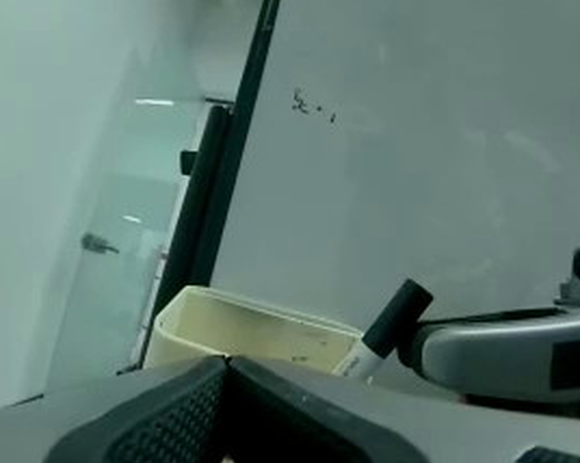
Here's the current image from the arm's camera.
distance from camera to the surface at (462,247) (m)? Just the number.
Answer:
0.283
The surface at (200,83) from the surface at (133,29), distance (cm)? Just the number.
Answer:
87.2
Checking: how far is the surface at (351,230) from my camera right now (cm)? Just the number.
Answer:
28.4
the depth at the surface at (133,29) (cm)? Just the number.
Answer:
157.9
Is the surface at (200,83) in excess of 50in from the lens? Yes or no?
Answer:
Yes
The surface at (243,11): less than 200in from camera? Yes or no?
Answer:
Yes
